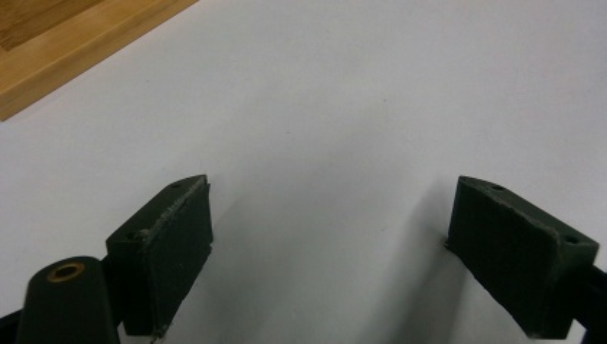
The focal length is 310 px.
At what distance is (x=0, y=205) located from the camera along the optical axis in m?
0.112

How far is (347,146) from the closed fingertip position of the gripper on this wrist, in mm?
23

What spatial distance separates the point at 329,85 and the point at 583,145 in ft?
0.352

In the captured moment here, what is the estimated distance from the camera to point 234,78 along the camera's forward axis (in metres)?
0.141

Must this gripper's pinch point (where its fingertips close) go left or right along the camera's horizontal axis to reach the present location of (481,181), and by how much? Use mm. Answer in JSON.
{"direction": "right", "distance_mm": 40}

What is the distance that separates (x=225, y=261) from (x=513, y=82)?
0.481ft

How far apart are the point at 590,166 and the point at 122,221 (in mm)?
179

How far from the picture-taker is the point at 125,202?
0.372ft

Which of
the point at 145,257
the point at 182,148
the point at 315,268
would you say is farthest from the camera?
the point at 182,148

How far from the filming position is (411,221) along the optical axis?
0.365 feet

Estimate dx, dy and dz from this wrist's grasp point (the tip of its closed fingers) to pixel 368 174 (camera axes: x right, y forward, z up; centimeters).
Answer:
(1.5, 0.6, 0.7)

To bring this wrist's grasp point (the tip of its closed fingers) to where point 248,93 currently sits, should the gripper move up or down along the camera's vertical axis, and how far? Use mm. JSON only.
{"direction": "up", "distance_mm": 42}

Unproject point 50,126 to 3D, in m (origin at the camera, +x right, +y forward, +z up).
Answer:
(-0.105, 0.128, 0.019)

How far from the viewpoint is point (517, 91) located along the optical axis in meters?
0.139

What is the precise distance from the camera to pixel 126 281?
6.1cm

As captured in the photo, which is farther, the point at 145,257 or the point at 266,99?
the point at 266,99

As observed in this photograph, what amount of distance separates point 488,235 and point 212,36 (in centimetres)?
14.5

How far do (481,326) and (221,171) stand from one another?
0.336 ft

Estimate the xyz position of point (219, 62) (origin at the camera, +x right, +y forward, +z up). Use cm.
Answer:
(-3.9, 14.6, 5.2)

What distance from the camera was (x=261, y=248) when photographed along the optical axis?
0.349ft

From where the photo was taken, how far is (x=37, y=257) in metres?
0.104

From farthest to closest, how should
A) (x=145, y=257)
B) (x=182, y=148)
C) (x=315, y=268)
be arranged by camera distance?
(x=182, y=148) → (x=315, y=268) → (x=145, y=257)

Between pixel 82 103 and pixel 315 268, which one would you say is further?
pixel 82 103

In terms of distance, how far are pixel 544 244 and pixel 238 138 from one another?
10.3 centimetres

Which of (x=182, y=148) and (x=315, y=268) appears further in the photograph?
(x=182, y=148)

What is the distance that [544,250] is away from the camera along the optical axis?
0.202ft

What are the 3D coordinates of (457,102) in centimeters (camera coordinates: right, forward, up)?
(6.8, 13.6, 3.1)
